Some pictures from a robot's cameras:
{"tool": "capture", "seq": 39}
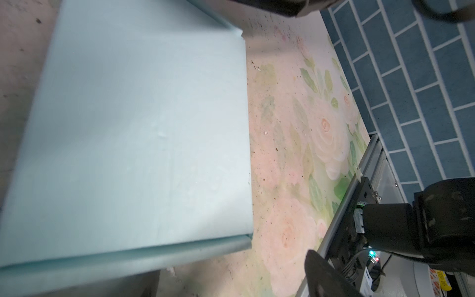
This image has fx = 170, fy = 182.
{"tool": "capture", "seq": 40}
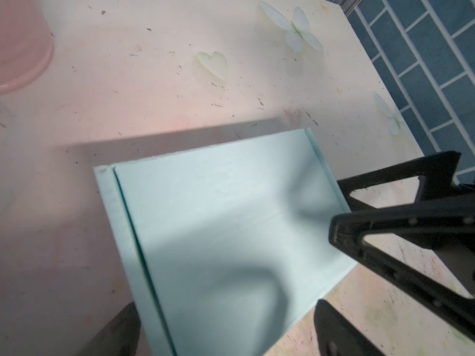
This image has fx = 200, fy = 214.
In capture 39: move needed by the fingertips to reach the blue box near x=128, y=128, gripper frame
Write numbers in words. Five centimetres to the left / seven centimetres up / two centimetres forward
